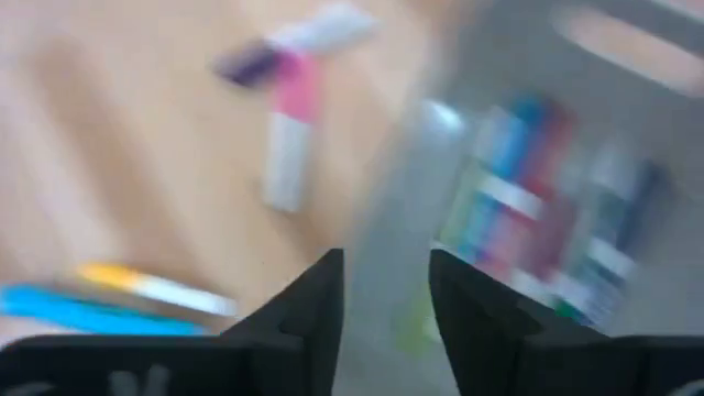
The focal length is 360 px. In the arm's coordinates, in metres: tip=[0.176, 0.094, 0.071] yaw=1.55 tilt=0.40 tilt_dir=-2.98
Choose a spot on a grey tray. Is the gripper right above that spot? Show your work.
Grey tray: pixel (549, 209)
Where the gripper would land: (384, 238)
Offset right in the picture ≈ 0.089 m
Offset up in the picture ≈ 0.017 m
Picture right, in the arm's axes = (cos(yaw), sin(yaw)) = (cos(1.55), sin(1.55)) = (0.021, 1.000)
Picture up, in the arm's axes = (-sin(yaw), cos(yaw)) = (-1.000, 0.021)
Move = offset right × picture right + offset up × picture up = 0.089 × (0.021, 1.000) + 0.017 × (-1.000, 0.021) = (-0.015, 0.089) m
Goal = tip + move = (0.176, 0.094) + (-0.015, 0.089) = (0.161, 0.183) m
Length of the move = √((-0.015)² + 0.089²) = 0.090 m
Lined up (within 0.02 m)? 0.090 ≥ 0.02, so no
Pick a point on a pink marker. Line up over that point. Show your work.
Pink marker: pixel (287, 131)
Where the gripper would land: (384, 238)
Offset right in the picture ≈ -0.056 m
Offset up in the picture ≈ 0.061 m
Picture right, in the arm's axes = (cos(yaw), sin(yaw)) = (cos(1.55), sin(1.55)) = (0.021, 1.000)
Picture up, in the arm's axes = (-sin(yaw), cos(yaw)) = (-1.000, 0.021)
Move = offset right × picture right + offset up × picture up = -0.056 × (0.021, 1.000) + 0.061 × (-1.000, 0.021) = (-0.062, -0.055) m
Goal = tip + move = (0.176, 0.094) + (-0.062, -0.055) = (0.114, 0.039) m
Length of the move = √((-0.062)² + (-0.055)²) = 0.083 m
Lined up to begin with (within 0.02 m)? 0.083 ≥ 0.02, so no
